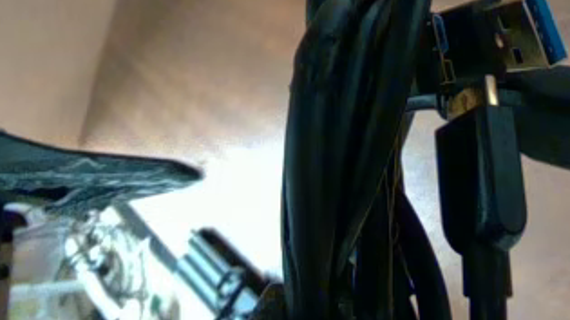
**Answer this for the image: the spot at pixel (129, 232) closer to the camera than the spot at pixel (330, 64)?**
nope

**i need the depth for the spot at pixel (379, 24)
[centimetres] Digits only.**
8.9

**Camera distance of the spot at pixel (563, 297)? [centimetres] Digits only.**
38.9

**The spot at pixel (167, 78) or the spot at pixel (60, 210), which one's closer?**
spot at pixel (60, 210)

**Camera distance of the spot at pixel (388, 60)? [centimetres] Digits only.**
8.6

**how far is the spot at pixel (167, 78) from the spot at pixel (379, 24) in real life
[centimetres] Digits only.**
69.8

